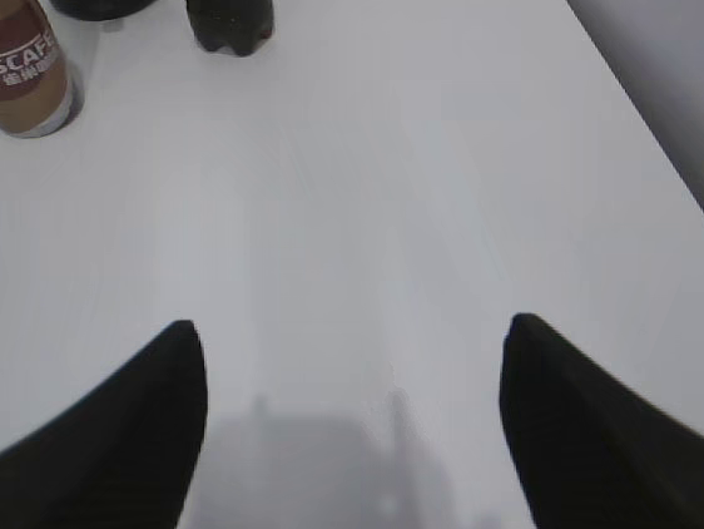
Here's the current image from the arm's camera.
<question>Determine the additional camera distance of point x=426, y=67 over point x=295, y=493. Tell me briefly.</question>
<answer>The gap is 15.7 cm.</answer>
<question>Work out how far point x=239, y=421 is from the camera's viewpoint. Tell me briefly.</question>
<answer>The camera is 28.6 cm from point x=239, y=421.</answer>
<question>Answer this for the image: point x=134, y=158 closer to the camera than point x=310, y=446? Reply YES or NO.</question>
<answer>NO</answer>
